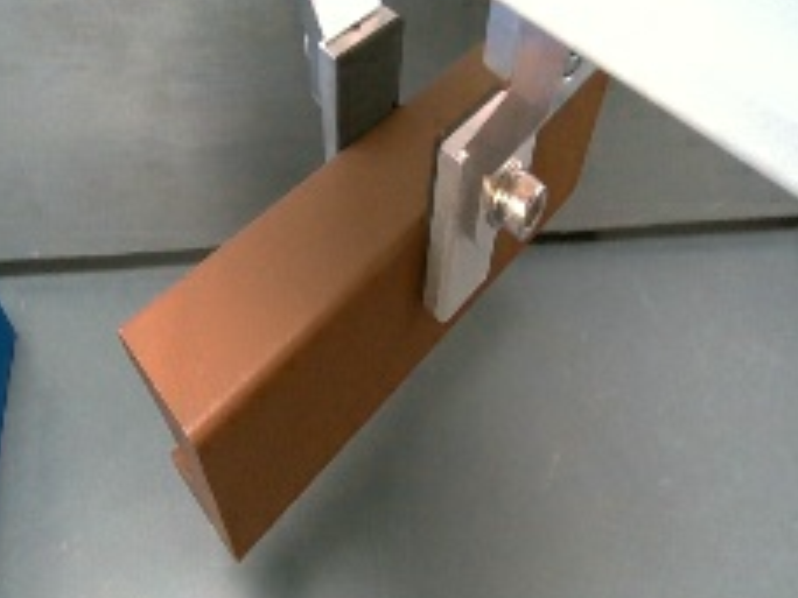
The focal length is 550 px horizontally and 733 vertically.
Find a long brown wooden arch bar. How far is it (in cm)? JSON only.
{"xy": [260, 361], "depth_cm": 11.7}
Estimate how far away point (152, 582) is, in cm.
19.0
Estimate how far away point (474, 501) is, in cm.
21.1
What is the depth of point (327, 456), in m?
0.161
